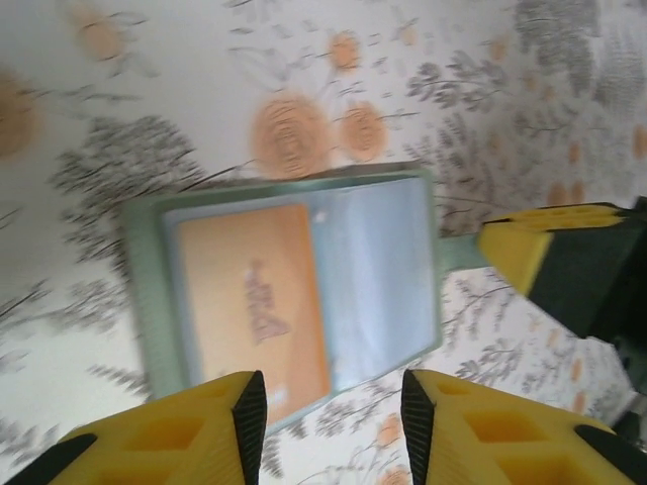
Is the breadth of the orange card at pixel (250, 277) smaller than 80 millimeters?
Yep
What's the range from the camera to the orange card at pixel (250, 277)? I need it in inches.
Approximately 6.1 inches.
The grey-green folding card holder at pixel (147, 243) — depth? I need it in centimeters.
13.8 centimeters, roughly.
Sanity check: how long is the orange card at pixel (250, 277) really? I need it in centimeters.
Somewhere around 8.6 centimeters.
